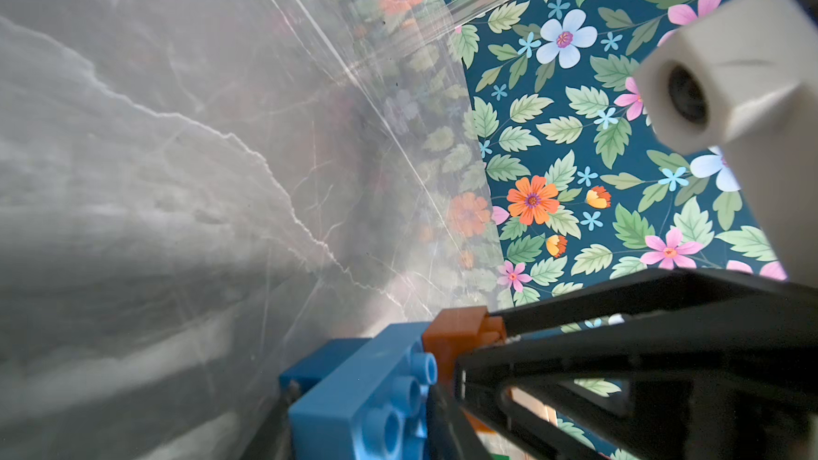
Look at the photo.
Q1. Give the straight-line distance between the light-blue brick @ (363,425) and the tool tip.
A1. Approximately 1.2 inches.

